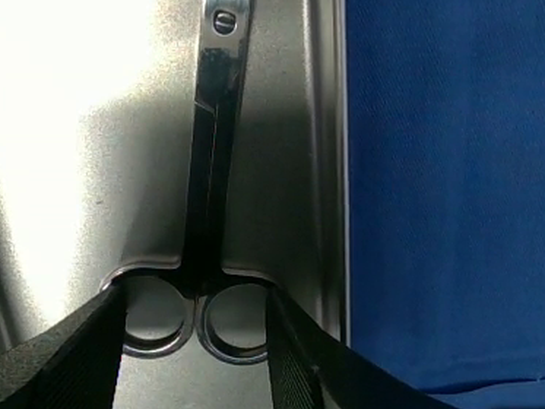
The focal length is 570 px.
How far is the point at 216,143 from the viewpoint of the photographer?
0.136 m

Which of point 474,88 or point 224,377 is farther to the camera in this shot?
point 224,377

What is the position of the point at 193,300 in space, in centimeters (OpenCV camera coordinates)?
(-2.1, 2.5, 14.8)

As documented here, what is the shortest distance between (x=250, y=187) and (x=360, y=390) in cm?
6.9

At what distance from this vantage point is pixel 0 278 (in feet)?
0.467

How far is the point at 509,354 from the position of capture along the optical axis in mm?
167

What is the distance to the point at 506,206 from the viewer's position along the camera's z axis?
150 mm

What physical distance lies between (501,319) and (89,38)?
0.426 feet

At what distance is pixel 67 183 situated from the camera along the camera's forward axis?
0.136 metres

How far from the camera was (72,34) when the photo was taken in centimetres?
12.4

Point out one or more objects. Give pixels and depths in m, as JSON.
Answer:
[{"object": "small steel tray", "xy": [41, 97], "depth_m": 0.128}]

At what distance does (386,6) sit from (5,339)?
0.127 metres

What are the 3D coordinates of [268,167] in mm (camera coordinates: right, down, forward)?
(-1, -9, 140)

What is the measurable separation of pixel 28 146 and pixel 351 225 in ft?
0.267

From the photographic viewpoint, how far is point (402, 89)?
0.449ft

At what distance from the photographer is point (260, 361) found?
0.521 ft
